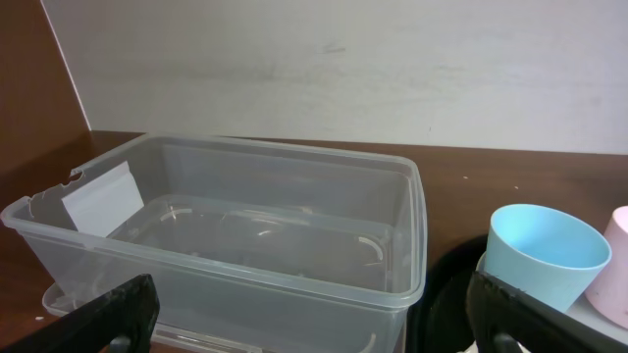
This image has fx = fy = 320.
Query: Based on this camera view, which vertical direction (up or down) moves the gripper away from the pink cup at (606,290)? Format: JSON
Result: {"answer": "up"}
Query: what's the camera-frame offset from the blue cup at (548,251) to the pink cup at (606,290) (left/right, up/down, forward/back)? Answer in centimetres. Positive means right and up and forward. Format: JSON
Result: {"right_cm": 4.5, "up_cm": -3.2, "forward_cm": -0.6}
